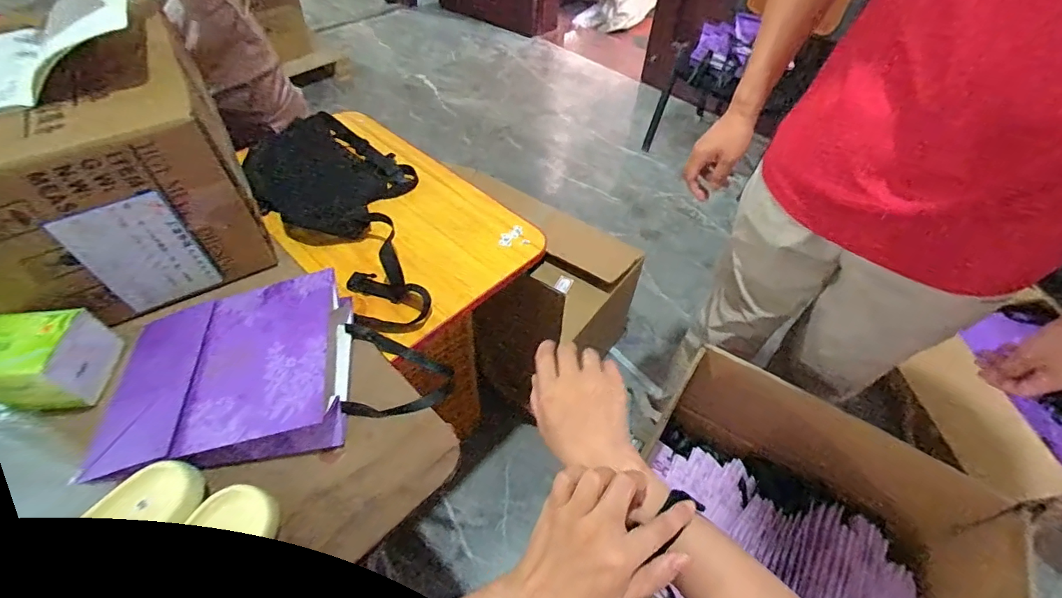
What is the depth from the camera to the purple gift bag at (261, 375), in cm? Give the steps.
Opposite edges: (74, 478), (451, 375)
Real size across the view ~ 47.4 cm
Size in the image = sqrt((451 - 74)**2 + (478 - 375)**2) = 391 px
Focal length ~ 480 px
Depth = focal length * real size / size in the image = 480 * 47.4 / 391 = 58.2 cm
